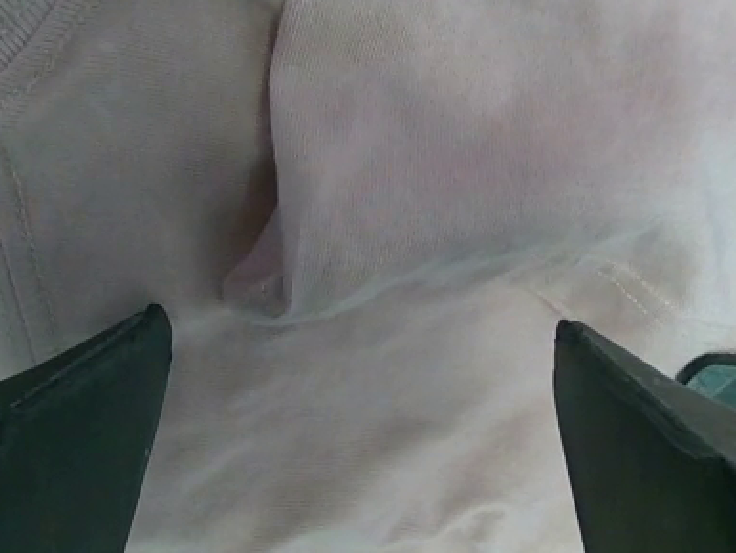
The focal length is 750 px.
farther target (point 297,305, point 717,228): point 717,228
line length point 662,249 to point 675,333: 3.1 cm
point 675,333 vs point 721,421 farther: point 675,333
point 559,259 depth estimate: 17.9 cm
